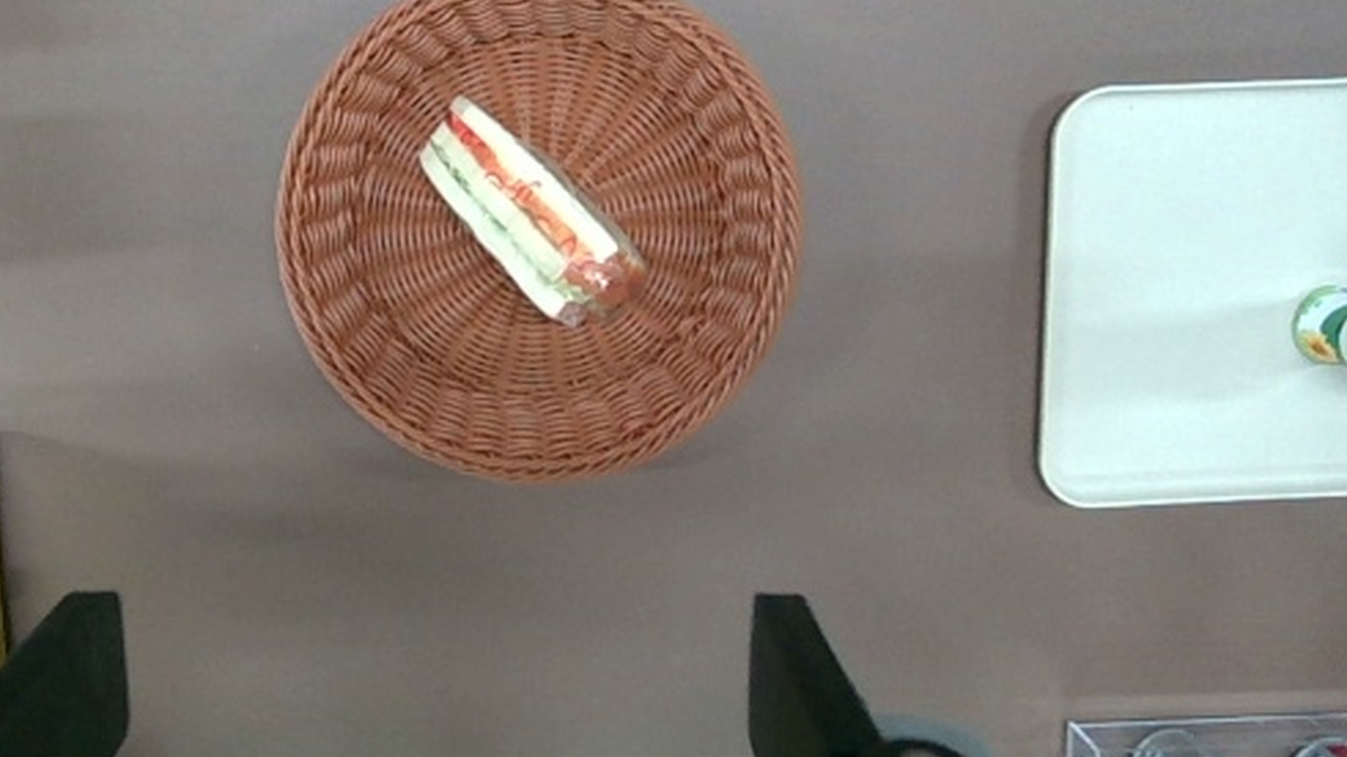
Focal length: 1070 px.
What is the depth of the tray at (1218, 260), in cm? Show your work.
True size ≈ 26.0 cm
Edges: (1218, 83), (1218, 500)
Size in pixels = 500 - 83 = 417 px
Distance = focal length × true size / size in pixels = 1070 × 26.0 / 417 = 66.7 cm
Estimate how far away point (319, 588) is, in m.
0.66
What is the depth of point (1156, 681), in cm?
68.9
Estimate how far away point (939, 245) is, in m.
0.64
